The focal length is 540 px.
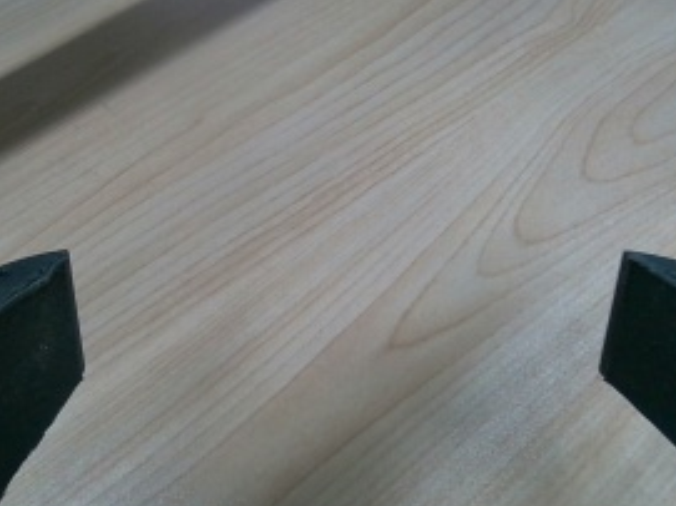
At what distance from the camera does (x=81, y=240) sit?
0.288 m

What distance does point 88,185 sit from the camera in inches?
12.50

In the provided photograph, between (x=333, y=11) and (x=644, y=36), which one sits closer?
(x=644, y=36)

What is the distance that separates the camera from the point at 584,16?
343 millimetres

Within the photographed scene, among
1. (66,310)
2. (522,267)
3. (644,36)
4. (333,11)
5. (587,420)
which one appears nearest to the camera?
(66,310)

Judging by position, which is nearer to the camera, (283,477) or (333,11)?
(283,477)

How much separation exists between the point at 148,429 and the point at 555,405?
0.501ft

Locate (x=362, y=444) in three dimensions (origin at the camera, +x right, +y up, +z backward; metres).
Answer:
(0.008, -0.069, -0.197)

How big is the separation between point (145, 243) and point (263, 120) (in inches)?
4.19

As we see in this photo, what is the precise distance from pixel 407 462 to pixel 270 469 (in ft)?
0.160

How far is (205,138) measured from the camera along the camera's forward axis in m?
0.327

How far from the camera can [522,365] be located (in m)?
0.208

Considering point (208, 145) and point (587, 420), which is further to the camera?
point (208, 145)

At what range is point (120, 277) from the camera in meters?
0.267

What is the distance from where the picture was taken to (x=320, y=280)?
0.810 feet

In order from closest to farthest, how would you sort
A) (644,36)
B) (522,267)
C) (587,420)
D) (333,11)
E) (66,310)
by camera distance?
1. (66,310)
2. (587,420)
3. (522,267)
4. (644,36)
5. (333,11)

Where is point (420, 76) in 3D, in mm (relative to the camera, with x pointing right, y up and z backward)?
(49, 107, -331)

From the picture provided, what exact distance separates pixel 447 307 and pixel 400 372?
35 millimetres

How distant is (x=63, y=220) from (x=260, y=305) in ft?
0.474

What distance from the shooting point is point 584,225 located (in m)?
0.243

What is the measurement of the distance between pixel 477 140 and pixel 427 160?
2.8cm

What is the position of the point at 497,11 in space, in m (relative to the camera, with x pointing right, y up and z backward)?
(0.104, 0.159, -0.362)

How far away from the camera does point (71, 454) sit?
0.210m
